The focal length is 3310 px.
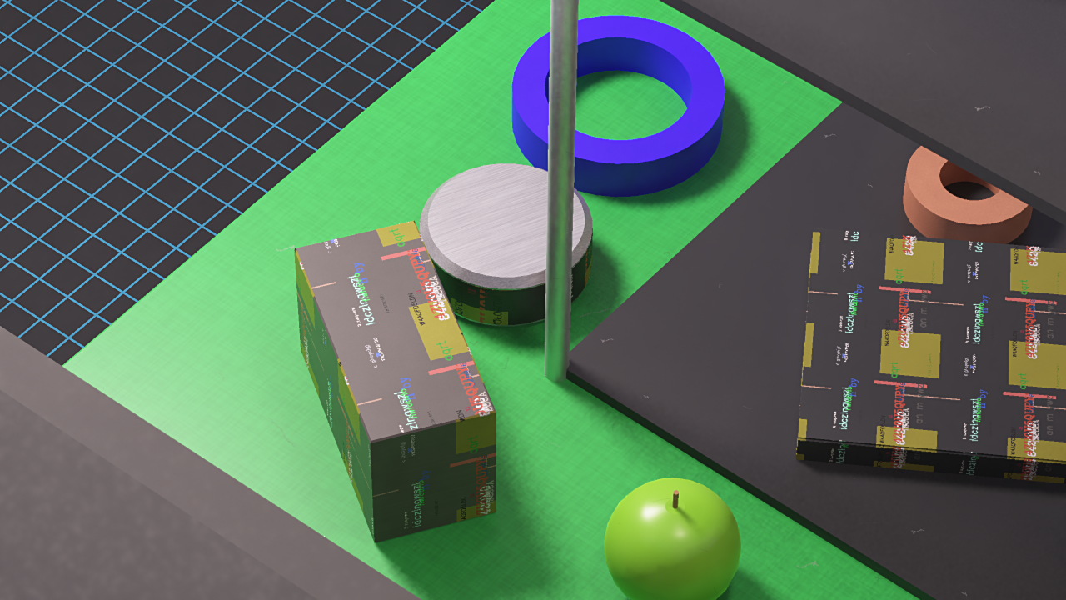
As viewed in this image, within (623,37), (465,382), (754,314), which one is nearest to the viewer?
(465,382)

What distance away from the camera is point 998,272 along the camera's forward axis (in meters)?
1.615

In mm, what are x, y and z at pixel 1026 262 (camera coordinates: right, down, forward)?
(242, -18, 1620)

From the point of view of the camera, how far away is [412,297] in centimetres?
153.1

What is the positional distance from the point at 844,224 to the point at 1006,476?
0.176 meters

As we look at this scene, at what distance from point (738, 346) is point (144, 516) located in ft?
1.921

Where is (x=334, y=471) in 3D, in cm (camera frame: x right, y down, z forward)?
(-9.3, 8.1, 155.6)

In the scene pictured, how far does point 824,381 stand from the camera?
1.567m

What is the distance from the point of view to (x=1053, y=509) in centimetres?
153.5

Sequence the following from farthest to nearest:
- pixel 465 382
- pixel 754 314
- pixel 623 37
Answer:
pixel 623 37 > pixel 754 314 > pixel 465 382

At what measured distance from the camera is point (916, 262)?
1620mm

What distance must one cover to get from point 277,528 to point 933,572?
0.543 metres

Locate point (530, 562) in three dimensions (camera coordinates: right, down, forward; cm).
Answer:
(-0.1, 12.0, 152.1)

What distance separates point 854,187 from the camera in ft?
5.495

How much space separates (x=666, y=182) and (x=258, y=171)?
46.31 inches

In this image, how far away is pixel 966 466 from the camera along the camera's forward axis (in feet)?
5.067

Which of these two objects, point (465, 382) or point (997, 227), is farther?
point (997, 227)

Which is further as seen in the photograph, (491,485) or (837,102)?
(837,102)

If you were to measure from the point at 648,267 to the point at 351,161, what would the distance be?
0.548 ft

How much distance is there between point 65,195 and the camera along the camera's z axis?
2.794 m

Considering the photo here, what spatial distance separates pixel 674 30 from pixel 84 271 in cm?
110.8

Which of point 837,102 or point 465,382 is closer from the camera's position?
point 465,382

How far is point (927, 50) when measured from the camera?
1347 millimetres
